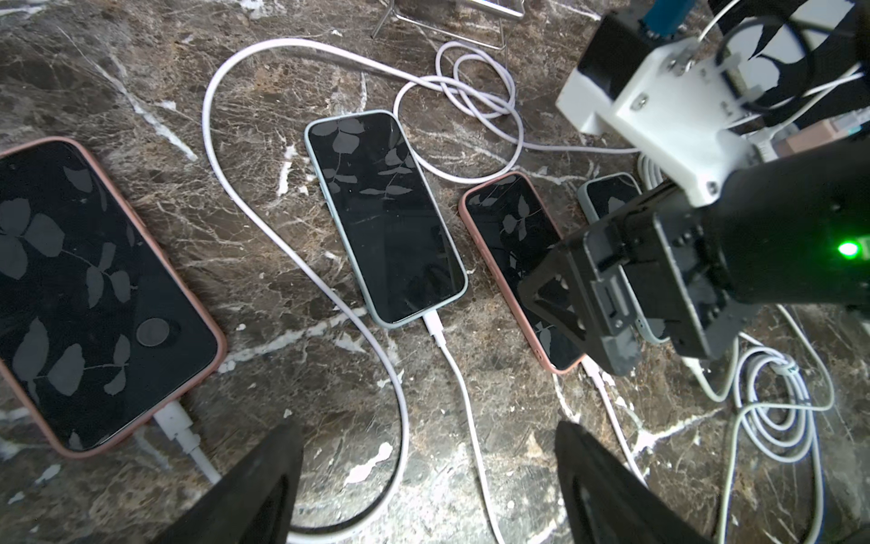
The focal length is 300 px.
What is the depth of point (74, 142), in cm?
16.9
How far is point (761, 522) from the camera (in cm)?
25.3
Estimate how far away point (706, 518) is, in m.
0.238
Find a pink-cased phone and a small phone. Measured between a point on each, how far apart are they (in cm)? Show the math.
Pink-cased phone: pixel (512, 301), depth ≈ 23.0 cm
Small phone: pixel (403, 254), depth ≈ 21.4 cm
Difference across the image ≈ 8.7 cm
Depth difference = 23.0 - 21.4 = 1.6 cm
Total distance = √(difference across the image² + depth difference²) = √(8.7² + 1.6²) = 8.8 cm
